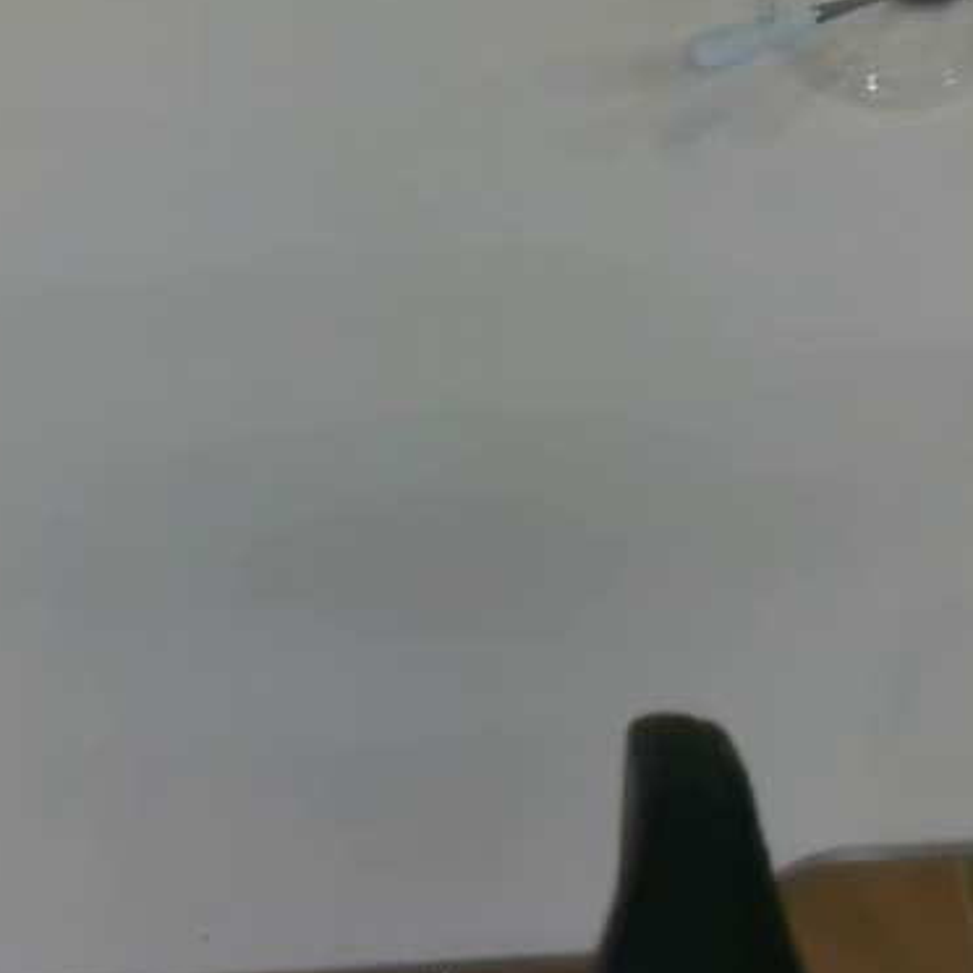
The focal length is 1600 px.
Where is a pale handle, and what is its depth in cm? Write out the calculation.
Position in the image: (741, 43)
Opposite edges: (685, 58), (817, 23)
Size in pixels = sqrt((817 - 685)^2 + (58 - 23)^2) = 137 px
Physical size ≈ 4.9 cm
Depth = focal length * physical size / size in pixels = 1600 * 4.9 / 137 = 57.2 cm
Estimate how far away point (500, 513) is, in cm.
50.6
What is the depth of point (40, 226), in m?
0.551
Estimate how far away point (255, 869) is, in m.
0.460
